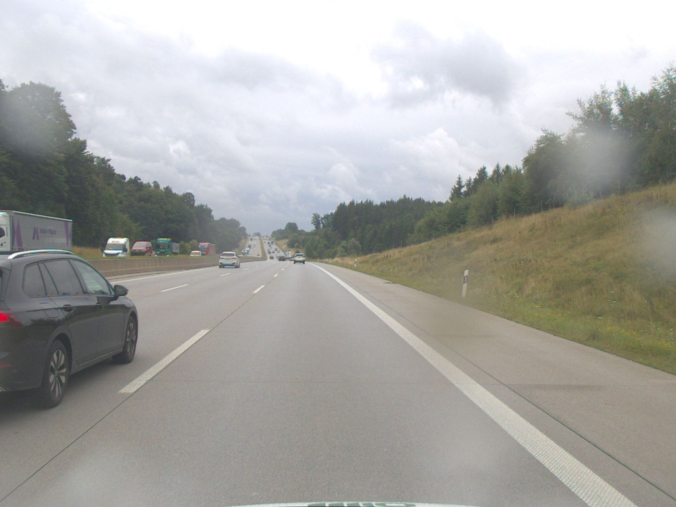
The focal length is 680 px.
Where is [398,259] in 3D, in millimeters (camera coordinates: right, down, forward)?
(6520, 652, 74071)

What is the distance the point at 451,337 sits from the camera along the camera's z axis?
12.8m

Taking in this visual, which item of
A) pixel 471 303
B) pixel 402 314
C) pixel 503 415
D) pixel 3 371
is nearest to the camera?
pixel 3 371

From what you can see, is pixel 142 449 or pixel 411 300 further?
pixel 411 300

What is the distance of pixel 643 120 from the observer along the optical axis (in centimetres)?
5973

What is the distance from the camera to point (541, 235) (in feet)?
139

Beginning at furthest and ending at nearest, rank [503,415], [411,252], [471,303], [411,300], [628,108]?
[411,252] > [628,108] > [411,300] > [471,303] > [503,415]

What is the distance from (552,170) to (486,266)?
3186 cm

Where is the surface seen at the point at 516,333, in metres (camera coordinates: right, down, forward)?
(3.53, 1.51, 13.55)

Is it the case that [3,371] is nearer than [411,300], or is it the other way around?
[3,371]

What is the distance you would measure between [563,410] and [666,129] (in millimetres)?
51175

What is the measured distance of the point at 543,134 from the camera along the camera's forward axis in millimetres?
62446

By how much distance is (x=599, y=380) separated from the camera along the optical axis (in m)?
8.52

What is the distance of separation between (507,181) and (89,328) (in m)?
74.7

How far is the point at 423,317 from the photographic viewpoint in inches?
648

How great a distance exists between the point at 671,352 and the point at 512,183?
68.7m

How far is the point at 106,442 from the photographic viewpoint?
18.0ft

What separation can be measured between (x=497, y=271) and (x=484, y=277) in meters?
2.53

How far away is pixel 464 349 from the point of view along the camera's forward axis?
1113 centimetres

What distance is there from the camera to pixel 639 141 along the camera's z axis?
176ft

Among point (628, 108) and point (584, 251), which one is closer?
point (584, 251)

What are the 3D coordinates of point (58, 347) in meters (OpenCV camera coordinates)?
(-2.65, 0.85, 6.43)

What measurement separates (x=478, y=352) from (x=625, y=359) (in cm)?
214
